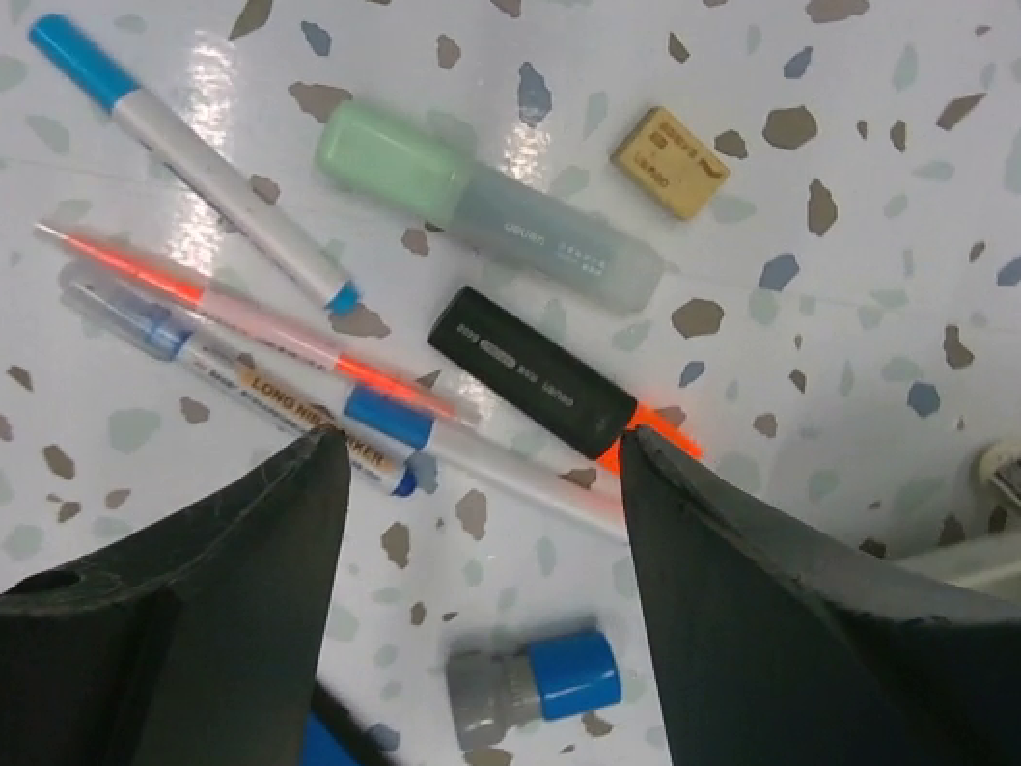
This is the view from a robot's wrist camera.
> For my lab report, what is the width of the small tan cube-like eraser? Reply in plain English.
2.3cm wide.
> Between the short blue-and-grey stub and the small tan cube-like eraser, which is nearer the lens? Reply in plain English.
The small tan cube-like eraser is nearer.
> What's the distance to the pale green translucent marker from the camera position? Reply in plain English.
I'd estimate 23.5cm.
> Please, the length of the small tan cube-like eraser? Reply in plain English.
Around 3.3cm long.
